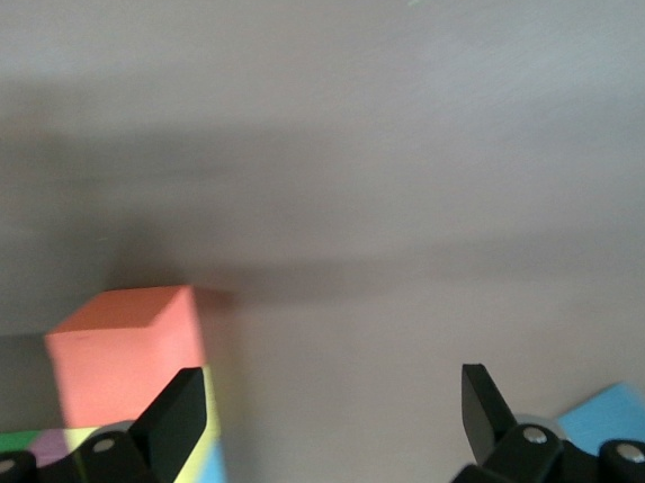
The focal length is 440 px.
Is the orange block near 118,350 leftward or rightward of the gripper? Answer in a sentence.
The side of the gripper that the orange block near 118,350 is on is the left.
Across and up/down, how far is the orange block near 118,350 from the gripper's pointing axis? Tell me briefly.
You'd move 0.126 meters left and 0.026 meters down.
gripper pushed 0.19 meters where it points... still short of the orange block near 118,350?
no
